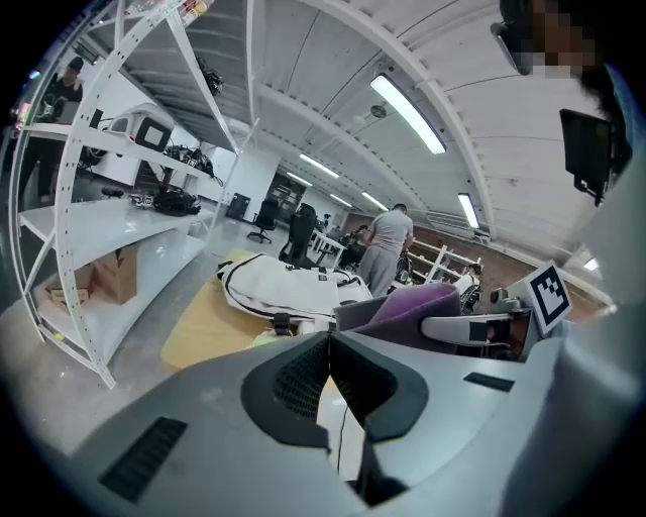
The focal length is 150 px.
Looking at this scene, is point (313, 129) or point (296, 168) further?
point (296, 168)

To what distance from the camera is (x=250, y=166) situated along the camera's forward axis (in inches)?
174.65

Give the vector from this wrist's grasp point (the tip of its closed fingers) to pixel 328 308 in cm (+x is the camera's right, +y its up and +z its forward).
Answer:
(-0.2, -6.8, 24.9)

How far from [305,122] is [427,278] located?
4.81m

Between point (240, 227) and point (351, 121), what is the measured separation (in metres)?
3.83

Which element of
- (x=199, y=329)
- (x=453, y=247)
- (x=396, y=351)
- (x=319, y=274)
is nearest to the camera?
(x=396, y=351)

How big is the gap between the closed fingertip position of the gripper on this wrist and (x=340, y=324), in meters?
0.12

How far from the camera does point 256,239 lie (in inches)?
148.19

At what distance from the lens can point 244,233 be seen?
12.157 ft

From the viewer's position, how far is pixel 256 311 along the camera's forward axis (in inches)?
12.21

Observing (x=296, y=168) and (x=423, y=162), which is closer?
(x=423, y=162)

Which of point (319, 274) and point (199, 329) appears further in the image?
point (319, 274)

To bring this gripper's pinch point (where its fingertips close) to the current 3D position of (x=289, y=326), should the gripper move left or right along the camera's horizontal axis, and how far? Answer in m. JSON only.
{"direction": "left", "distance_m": 0.082}

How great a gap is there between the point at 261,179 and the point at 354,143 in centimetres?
351.2

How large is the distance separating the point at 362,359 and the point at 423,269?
16.249ft

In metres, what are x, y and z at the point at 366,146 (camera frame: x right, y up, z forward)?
(0.854, 2.350, 2.750)

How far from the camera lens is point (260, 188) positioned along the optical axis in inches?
189.43

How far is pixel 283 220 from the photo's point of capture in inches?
202.11

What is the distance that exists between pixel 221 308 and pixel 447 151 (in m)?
3.09

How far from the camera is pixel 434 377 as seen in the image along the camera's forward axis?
4.2 cm

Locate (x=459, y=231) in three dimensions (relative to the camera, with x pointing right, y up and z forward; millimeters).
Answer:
(3793, 758, 3508)

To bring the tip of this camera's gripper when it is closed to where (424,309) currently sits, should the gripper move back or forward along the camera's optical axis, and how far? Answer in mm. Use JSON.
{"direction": "forward", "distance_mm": 60}

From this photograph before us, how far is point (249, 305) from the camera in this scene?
1.035 ft

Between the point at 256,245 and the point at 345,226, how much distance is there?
10.751ft

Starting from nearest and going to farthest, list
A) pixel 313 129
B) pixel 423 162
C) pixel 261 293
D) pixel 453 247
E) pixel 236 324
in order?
1. pixel 236 324
2. pixel 261 293
3. pixel 423 162
4. pixel 313 129
5. pixel 453 247

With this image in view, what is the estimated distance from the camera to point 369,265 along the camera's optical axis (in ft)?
5.21

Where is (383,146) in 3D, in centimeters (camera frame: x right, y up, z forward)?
(110.8, 218.1, 250.2)
